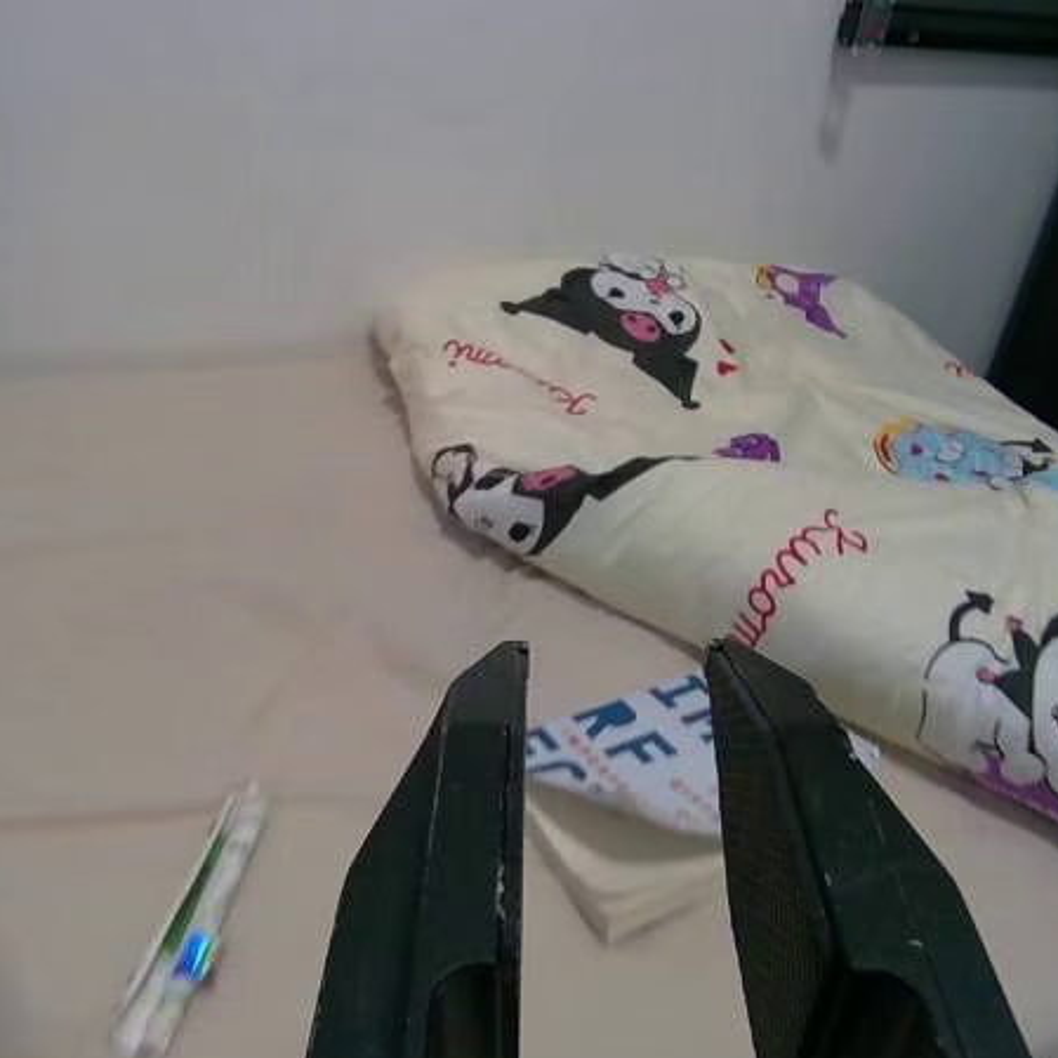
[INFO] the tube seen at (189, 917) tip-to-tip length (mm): 146
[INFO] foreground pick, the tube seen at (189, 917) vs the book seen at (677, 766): tube
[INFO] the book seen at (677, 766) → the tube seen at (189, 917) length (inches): 11.1
